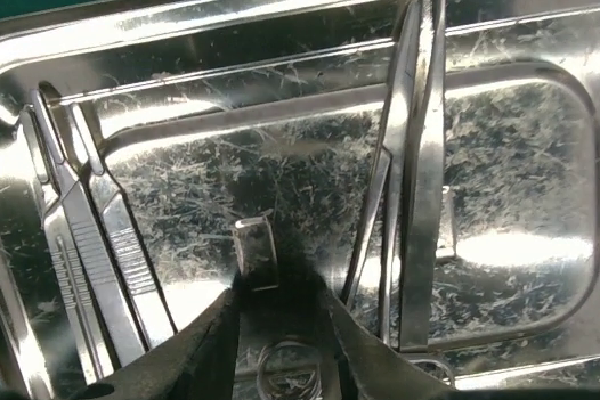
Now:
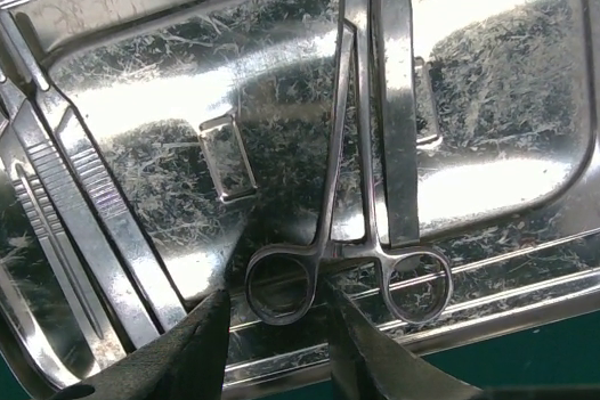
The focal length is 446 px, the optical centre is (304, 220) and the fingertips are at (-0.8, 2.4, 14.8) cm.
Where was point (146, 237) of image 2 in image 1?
[169, 317]
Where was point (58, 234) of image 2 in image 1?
[86, 304]
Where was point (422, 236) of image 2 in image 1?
[430, 344]
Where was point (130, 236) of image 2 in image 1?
[154, 313]
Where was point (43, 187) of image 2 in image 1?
[80, 260]
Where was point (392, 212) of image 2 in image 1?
[405, 319]
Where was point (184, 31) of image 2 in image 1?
[234, 138]
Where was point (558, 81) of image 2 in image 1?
[569, 219]
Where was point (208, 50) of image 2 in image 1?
[253, 157]
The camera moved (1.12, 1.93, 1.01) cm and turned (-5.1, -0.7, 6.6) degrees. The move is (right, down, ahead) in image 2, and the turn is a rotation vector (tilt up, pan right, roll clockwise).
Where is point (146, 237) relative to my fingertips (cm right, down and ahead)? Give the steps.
Match in image 1: (169, 317)
Lens distortion: small
With the camera's turn undone = (169, 317) rotated by (5.1, 0.7, -6.6) degrees = (187, 290)
Parallax in y = 290 - 237 = 53 px
Pixels from centre = 290 - 220 = 70 px
Depth = (focal length * move down - pixels from centre * move ahead) / parallax = (446 * 1.93 - 70 * 1.01) / 53 = (860.78 - 70.7) / 53 = 790.08 / 53 = 14.9 cm
Right of the camera = (x - centre x) * depth / focal length = (146 - 304) * 14.9 / 446 = -5.3 cm
Down from the camera = (y - centre y) * depth / focal length = (237 - 220) * 14.9 / 446 = 0.6 cm
Offset = (right, down, depth) - fingertips = (-5.3, 0.6, 14.9) - (-0.8, 2.4, 14.8) = (-4.5, -1.8, 0.1) cm
Between the fingers? maybe
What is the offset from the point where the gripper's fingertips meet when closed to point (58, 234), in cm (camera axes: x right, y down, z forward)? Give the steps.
Match in image 1: (86, 304)
Lens distortion: small
With the camera's turn undone = (86, 304) rotated by (5.1, 0.7, -6.6) degrees = (104, 287)
Parallax in y = 287 - 234 = 53 px
Pixels from centre = 287 - 220 = 67 px
Depth = (focal length * move down - pixels from centre * move ahead) / parallax = (446 * 1.93 - 67 * 1.01) / 53 = (860.78 - 67.67) / 53 = 793.11 / 53 = 15.0 cm
Right of the camera = (x - centre x) * depth / focal length = (58 - 304) * 15.0 / 446 = -8.3 cm
Down from the camera = (y - centre y) * depth / focal length = (234 - 220) * 15.0 / 446 = 0.5 cm
Offset = (right, down, depth) - fingertips = (-8.3, 0.5, 15.0) - (-0.8, 2.4, 14.8) = (-7.5, -1.9, 0.2) cm
Between the fingers? no
